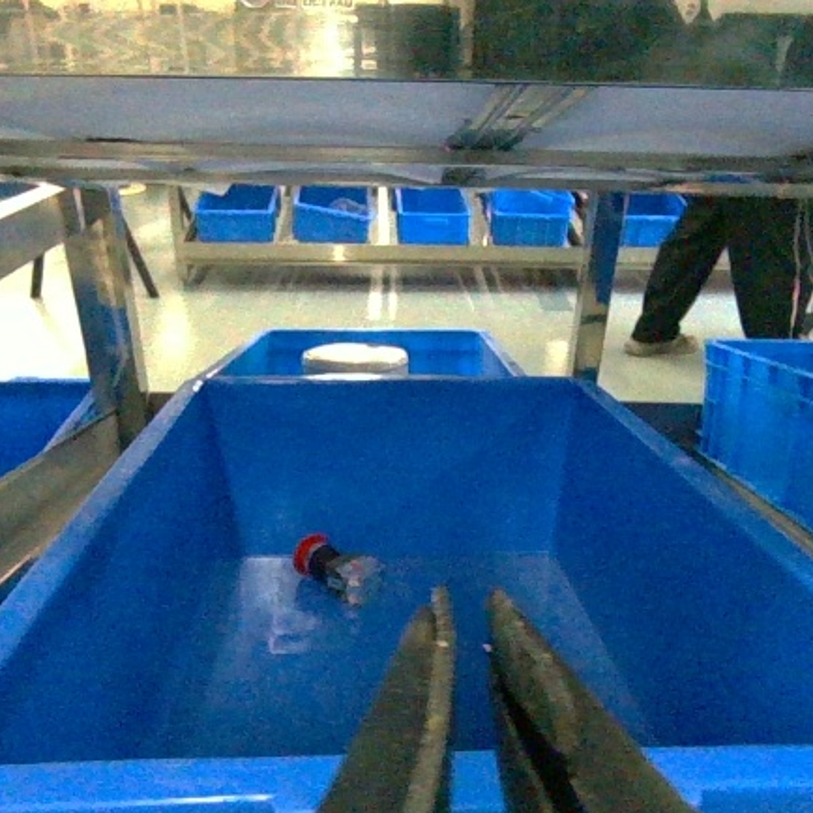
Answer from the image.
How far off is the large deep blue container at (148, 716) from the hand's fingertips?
The gap is 0.401 meters.

